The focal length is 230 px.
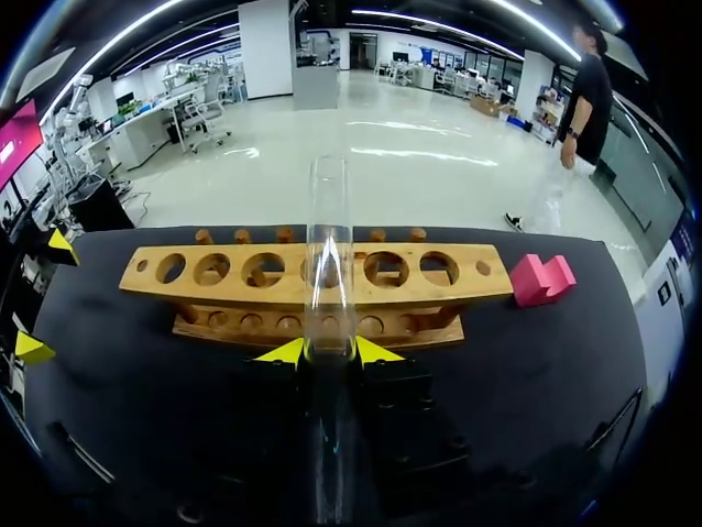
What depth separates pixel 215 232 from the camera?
0.23 metres

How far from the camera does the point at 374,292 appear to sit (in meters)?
0.10

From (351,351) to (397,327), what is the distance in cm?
8.5

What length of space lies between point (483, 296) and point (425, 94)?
19.303ft

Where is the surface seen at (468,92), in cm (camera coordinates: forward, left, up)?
(424.7, -314.3, 435.9)

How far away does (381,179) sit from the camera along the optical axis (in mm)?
1781

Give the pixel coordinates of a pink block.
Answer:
[540, 278]

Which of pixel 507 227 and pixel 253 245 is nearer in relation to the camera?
pixel 253 245

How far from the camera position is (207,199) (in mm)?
1525

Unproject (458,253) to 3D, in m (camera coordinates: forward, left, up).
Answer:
(0.120, -0.060, 0.005)

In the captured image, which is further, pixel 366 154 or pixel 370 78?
pixel 370 78

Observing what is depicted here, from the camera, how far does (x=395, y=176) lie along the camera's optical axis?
6.014 feet

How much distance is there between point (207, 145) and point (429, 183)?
2.57 metres

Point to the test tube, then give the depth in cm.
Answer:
[329, 263], 9.3 cm

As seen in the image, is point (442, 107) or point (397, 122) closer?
point (397, 122)

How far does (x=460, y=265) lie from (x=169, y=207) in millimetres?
2105

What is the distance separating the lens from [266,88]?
10.945ft

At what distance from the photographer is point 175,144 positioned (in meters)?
2.35

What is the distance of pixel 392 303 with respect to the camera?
102 mm
